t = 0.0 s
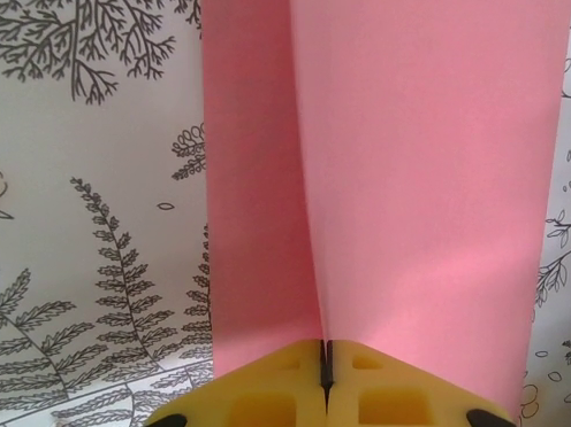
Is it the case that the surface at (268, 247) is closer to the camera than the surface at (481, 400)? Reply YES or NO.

NO

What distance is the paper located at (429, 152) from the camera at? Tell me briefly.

Roughly 110 mm.

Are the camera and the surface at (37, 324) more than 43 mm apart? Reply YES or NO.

YES

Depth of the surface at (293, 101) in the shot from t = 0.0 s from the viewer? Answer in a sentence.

Its depth is about 98 mm.

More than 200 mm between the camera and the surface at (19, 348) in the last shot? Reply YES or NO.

NO

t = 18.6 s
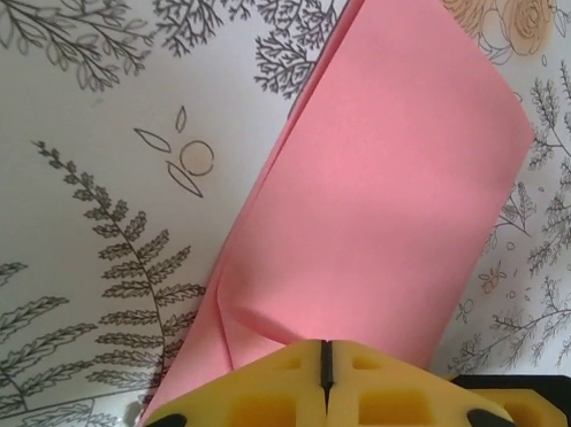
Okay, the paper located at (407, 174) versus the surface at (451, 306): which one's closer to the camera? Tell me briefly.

Should be the paper located at (407, 174).

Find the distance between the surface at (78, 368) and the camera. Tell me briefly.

91 mm or so.

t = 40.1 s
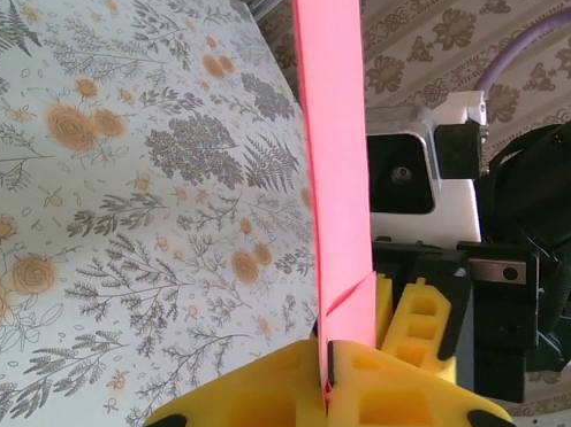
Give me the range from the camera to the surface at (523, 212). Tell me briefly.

235 mm, roughly.

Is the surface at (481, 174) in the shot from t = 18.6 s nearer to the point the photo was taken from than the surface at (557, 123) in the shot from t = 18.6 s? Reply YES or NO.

YES

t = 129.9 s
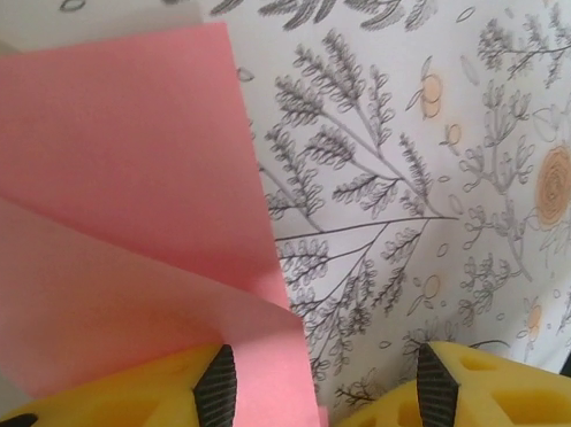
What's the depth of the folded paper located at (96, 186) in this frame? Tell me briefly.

77 mm or so.

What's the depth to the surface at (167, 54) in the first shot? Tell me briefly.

Roughly 92 mm.

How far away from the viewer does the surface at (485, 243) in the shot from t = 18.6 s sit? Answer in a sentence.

It's roughly 160 mm from the lens.

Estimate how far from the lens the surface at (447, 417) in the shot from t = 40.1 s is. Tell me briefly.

Somewhere near 61 mm.

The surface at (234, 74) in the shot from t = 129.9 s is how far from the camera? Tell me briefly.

Around 87 mm.

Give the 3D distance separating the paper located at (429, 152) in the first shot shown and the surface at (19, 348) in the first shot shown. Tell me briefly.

102 mm or so.

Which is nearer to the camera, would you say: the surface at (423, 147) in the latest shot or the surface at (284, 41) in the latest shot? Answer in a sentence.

The surface at (284, 41) in the latest shot sits closer.

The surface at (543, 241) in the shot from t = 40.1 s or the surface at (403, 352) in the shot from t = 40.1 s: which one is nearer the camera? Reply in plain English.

Going with the surface at (403, 352) in the shot from t = 40.1 s.

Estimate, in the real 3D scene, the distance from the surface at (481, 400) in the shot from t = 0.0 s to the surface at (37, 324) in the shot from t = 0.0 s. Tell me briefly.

Estimated: 88 mm.

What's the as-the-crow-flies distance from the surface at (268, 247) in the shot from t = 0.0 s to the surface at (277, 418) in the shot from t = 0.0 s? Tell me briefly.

Close to 41 mm.

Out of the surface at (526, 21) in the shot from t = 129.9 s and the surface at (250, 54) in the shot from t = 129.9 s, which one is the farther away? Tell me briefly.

the surface at (526, 21) in the shot from t = 129.9 s

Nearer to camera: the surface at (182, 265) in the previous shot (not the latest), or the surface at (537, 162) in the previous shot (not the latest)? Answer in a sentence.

That's the surface at (537, 162) in the previous shot (not the latest).

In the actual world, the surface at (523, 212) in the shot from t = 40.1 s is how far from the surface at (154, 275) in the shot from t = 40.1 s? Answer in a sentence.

It's about 302 mm.

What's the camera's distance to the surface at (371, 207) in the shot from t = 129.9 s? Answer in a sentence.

It's 134 mm away.

